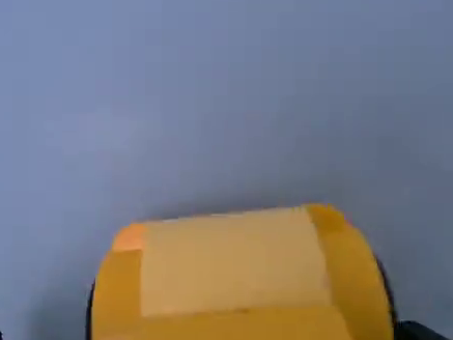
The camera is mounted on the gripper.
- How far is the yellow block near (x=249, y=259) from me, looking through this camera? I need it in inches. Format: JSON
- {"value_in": 3}
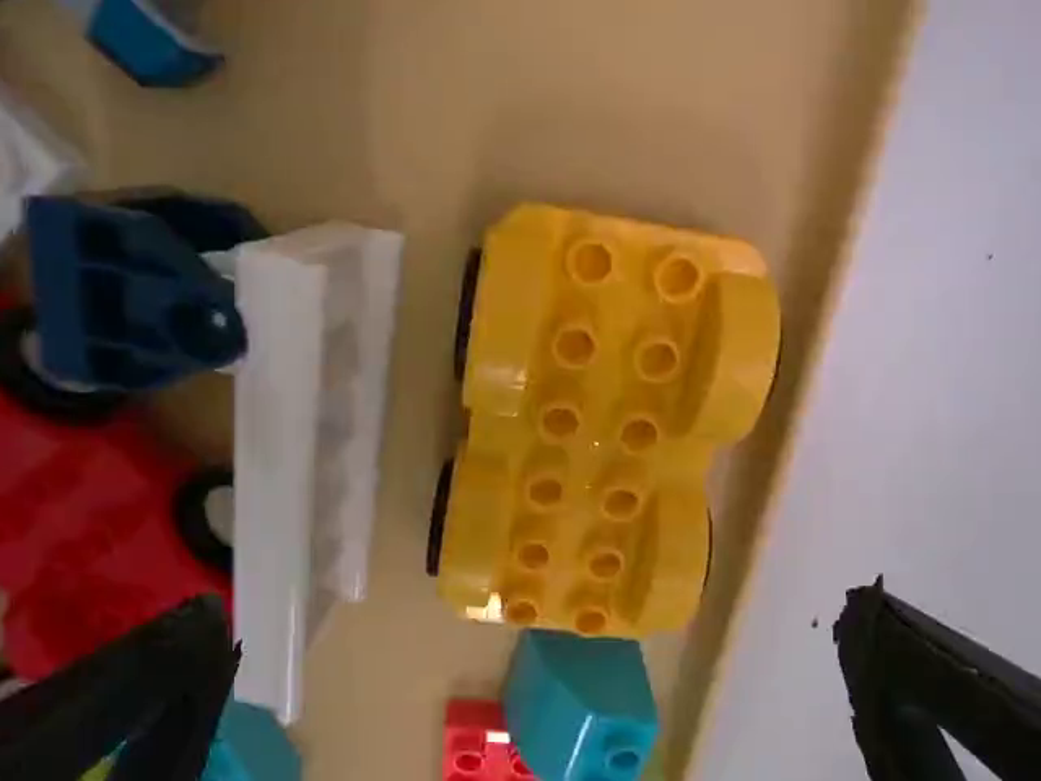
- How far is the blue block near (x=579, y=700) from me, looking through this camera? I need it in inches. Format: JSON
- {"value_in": 6}
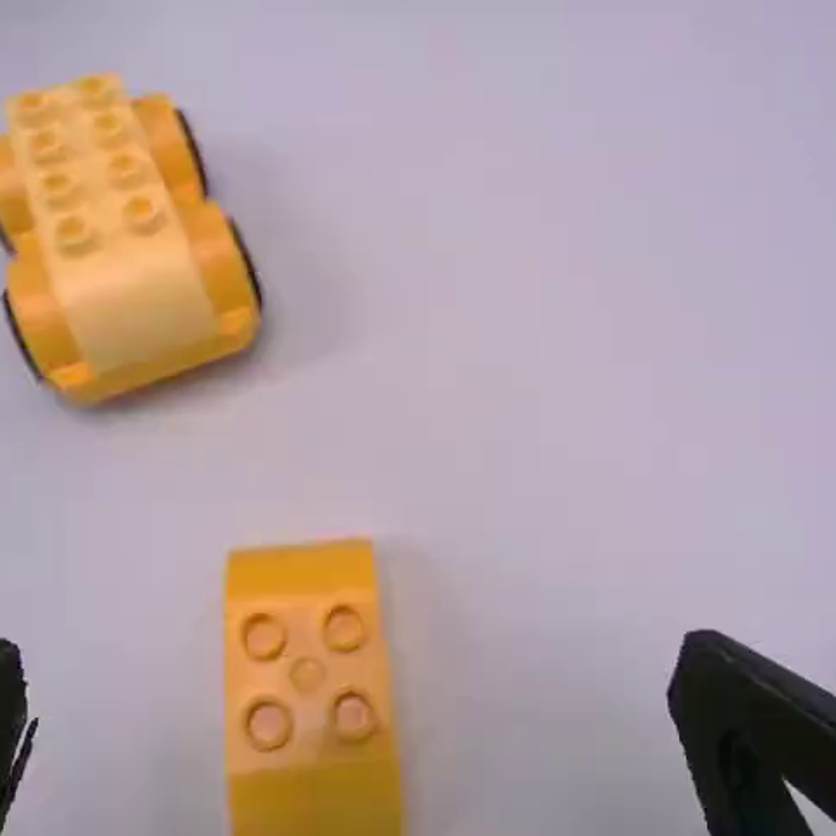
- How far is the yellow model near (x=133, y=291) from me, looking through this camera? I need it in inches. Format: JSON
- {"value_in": 6}
